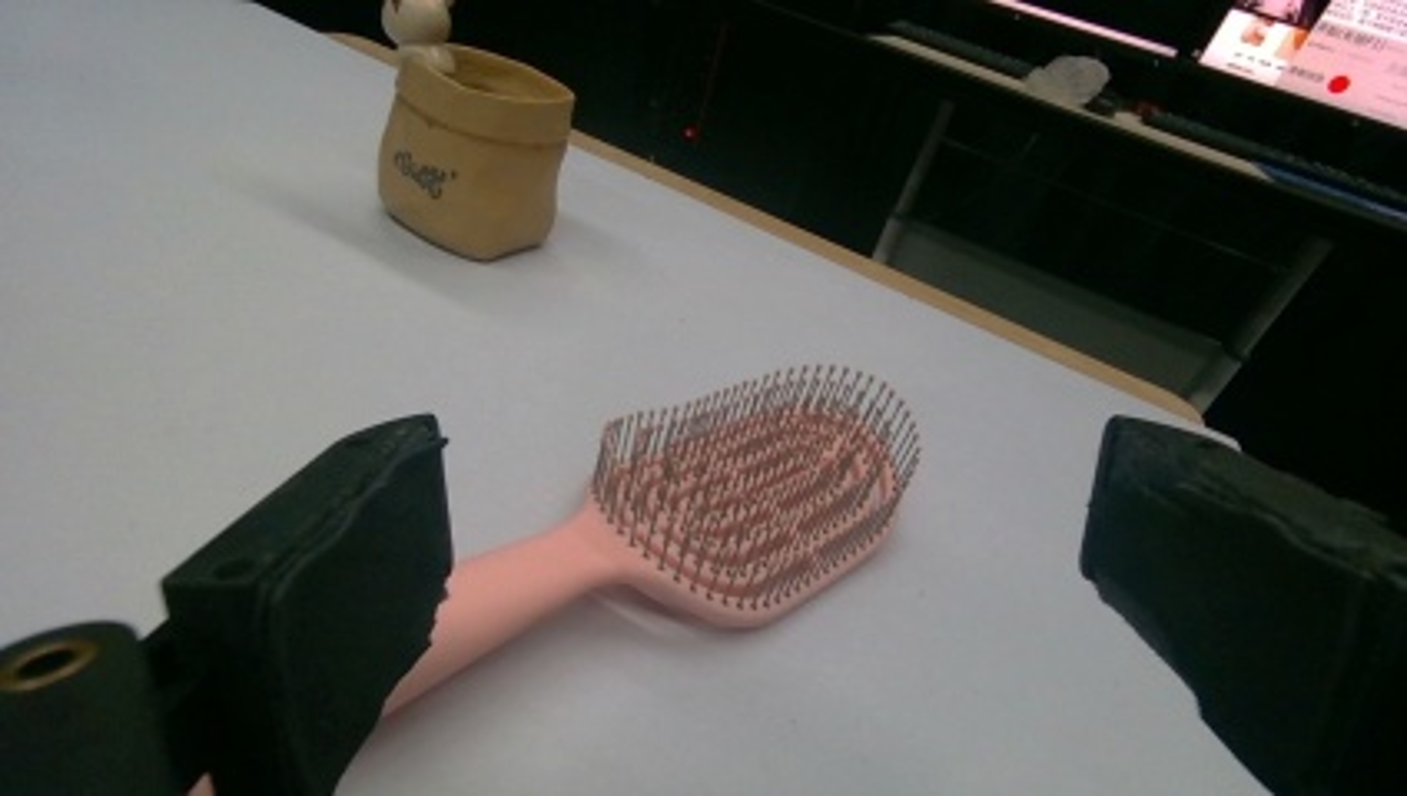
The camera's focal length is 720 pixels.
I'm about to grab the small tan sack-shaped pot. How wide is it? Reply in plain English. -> About 7.7cm, judging by the image.
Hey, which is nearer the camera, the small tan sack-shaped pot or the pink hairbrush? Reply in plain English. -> Closer: the pink hairbrush
